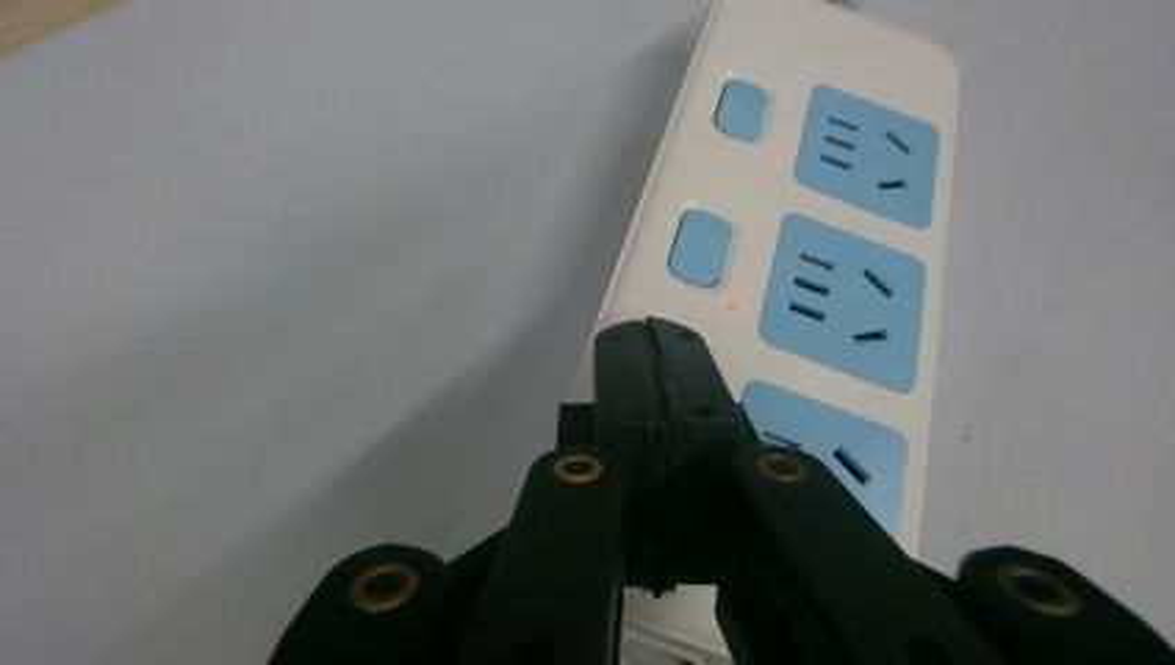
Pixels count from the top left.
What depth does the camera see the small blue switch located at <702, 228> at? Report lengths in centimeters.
Approximately 13.0 centimeters
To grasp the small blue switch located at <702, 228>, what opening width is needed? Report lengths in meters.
Approximately 0.011 meters
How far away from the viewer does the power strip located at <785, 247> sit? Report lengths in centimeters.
Approximately 13.1 centimeters
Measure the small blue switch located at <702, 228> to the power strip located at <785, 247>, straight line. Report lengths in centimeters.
Approximately 1.9 centimeters
